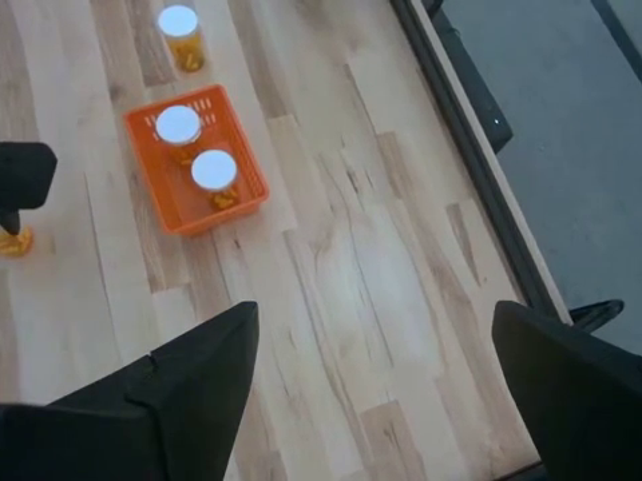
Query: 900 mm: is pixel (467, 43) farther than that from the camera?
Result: yep
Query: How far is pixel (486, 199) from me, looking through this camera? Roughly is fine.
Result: about 526 mm
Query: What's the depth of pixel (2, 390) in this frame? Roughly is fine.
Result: about 434 mm
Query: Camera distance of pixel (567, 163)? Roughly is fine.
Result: about 1516 mm
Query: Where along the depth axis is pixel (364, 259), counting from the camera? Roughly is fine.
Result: about 501 mm
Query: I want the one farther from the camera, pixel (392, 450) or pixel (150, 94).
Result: pixel (150, 94)
